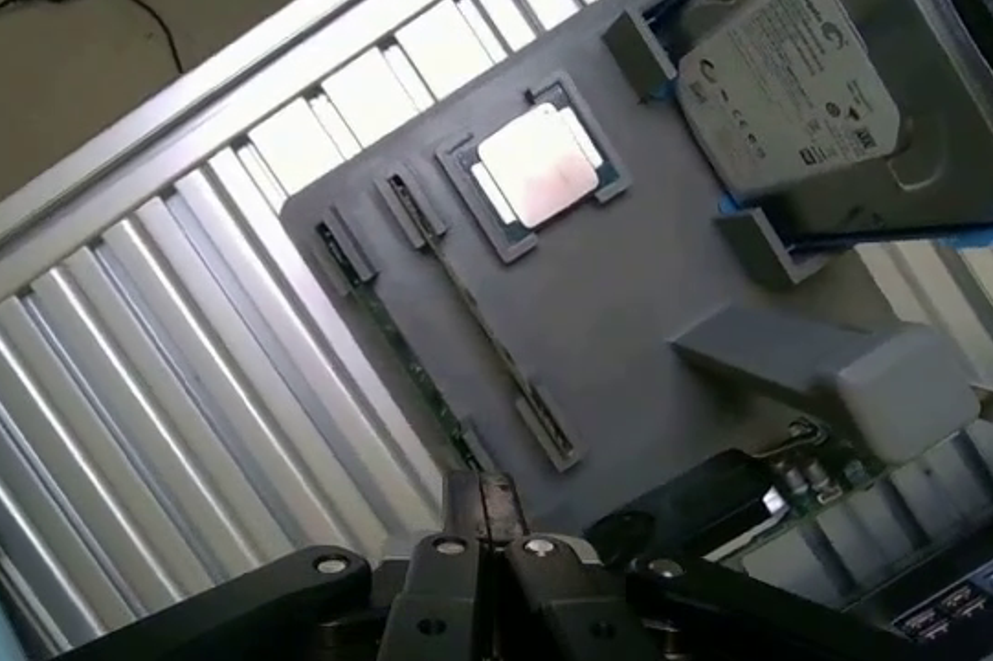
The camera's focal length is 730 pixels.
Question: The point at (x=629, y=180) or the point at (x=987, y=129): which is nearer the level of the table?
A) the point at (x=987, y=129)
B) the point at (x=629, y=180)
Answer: B)

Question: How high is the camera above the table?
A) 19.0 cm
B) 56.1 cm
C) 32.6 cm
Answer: C)

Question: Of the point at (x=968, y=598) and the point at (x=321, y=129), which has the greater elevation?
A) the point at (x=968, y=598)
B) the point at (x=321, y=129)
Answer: A)

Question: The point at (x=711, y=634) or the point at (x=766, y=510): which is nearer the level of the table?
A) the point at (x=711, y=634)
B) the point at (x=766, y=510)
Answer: B)

